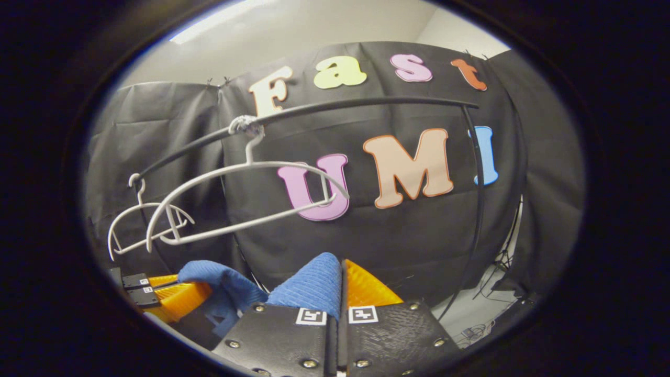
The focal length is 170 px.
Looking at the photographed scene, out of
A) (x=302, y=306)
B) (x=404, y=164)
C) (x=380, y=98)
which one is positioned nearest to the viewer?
(x=302, y=306)

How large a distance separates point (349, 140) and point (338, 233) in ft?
1.389

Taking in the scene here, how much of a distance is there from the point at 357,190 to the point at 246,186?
493mm

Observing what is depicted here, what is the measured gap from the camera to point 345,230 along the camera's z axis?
67.7cm

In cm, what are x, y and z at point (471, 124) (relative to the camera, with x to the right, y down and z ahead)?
(29.3, -16.6, 24.7)

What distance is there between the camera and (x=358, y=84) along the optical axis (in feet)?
1.861

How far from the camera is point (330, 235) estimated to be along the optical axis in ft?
2.262

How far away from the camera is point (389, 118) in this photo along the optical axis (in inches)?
22.25

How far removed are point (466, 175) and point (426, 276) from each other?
57.0 cm

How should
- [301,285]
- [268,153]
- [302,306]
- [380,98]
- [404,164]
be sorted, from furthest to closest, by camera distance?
[268,153]
[404,164]
[380,98]
[301,285]
[302,306]

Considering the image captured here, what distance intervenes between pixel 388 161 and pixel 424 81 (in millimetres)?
470

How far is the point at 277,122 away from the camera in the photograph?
0.639m

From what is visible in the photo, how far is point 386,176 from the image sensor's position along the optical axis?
1.998 ft

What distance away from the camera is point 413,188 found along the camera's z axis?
60.2 centimetres

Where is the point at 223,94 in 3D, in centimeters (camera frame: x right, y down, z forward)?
(-68.0, -66.1, 65.7)

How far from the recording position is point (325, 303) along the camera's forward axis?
0.074 m

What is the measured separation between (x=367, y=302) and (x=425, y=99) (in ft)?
1.204

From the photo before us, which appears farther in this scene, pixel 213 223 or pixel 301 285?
pixel 213 223

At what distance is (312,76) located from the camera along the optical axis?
1.939 feet

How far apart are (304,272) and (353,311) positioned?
0.054 meters

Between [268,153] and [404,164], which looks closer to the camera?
[404,164]

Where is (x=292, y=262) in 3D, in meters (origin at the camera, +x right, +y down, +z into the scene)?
(-0.212, 0.379, 0.722)
